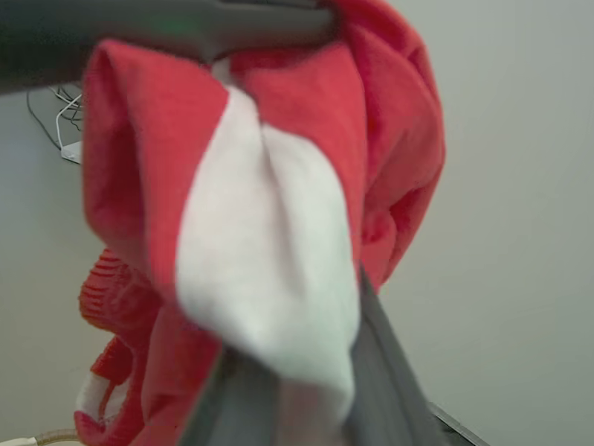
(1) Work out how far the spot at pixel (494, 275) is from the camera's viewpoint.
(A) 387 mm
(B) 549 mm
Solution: B
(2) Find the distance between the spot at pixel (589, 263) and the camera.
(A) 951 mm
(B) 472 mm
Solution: B
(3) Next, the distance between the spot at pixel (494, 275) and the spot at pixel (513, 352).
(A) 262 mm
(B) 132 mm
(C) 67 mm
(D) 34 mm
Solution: B
